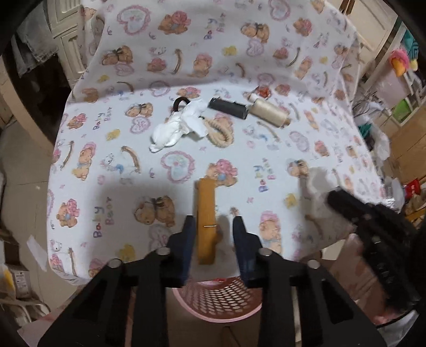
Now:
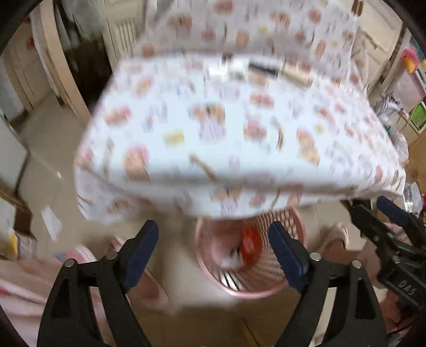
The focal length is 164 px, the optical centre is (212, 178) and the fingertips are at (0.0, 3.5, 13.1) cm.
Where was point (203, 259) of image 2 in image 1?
[186, 303]
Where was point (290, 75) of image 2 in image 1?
[262, 115]
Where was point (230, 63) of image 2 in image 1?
[183, 112]
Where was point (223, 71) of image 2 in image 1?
[173, 129]
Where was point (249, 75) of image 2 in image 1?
[208, 121]
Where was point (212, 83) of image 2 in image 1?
[159, 148]
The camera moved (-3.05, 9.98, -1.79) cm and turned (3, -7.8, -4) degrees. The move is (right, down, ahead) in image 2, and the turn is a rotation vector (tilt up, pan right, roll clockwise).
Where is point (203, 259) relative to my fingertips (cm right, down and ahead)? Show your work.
Match in image 1: (186, 303)
Lens distortion: too large to triangulate
Depth ≈ 29.0 cm
Right of the camera ≈ -1.7 cm
Down from the camera ≈ 15.7 cm
Offset = (right, down, depth) - fingertips = (-1.7, 15.7, 29.0) - (0.0, 3.5, 13.1) = (-1.7, 12.2, 15.9) cm
Would the fingertips close on that exact spot? no
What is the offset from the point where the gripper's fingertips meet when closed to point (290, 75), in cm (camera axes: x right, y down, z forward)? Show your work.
Match in image 1: (262, 115)
Lens distortion: too large to triangulate
Depth ≈ 20.6 cm
Right of the camera ≈ 12.8 cm
Down from the camera ≈ -16.8 cm
Offset = (right, down, depth) - fingertips = (12.8, -16.8, 20.6) - (0.0, 3.5, 13.1) = (12.8, -20.3, 7.5) cm
Would the fingertips close on that exact spot? no
